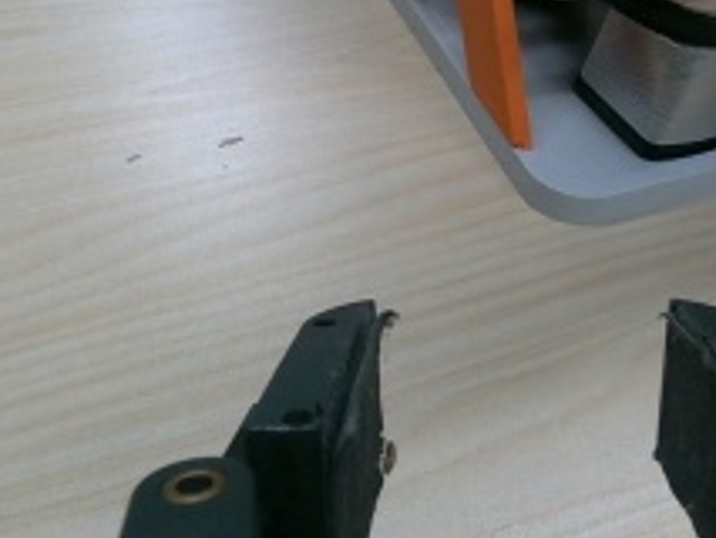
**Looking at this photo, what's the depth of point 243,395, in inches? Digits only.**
7.9

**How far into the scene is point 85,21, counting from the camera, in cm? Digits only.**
32.6

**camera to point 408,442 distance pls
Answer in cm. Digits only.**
18.8

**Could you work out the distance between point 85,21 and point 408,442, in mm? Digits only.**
237

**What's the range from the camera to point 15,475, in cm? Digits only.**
18.8

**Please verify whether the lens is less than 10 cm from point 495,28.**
no

